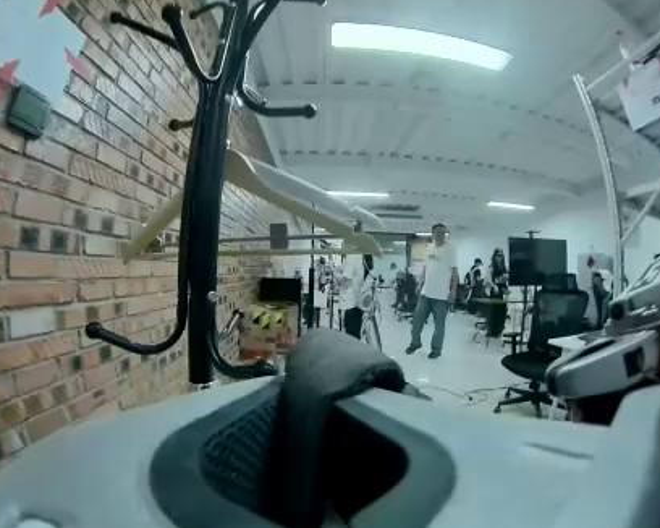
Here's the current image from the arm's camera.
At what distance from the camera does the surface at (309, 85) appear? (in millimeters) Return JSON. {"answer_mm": 2022}
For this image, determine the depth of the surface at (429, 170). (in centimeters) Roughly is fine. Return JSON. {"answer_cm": 358}
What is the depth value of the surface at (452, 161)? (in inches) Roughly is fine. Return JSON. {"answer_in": 140}
